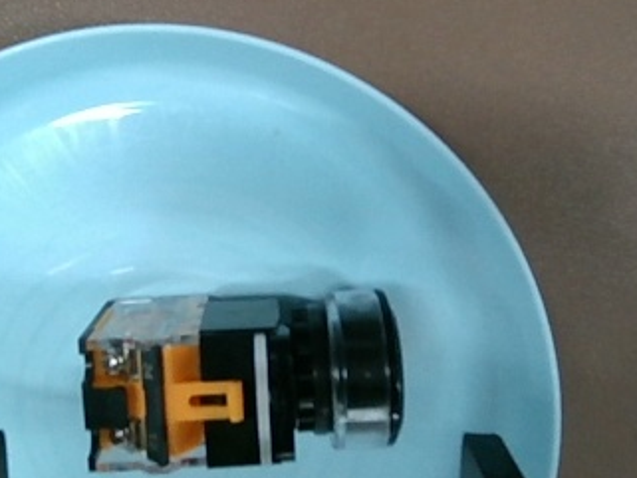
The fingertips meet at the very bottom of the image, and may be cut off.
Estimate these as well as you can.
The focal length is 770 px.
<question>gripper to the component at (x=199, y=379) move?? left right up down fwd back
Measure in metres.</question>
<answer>Left 0.007 m, up 0.023 m, back 0.005 m</answer>
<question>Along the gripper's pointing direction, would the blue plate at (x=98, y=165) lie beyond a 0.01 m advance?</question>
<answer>Yes</answer>
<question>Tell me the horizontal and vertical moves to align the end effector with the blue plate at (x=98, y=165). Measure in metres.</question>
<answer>Left 0.033 m, up 0.065 m</answer>
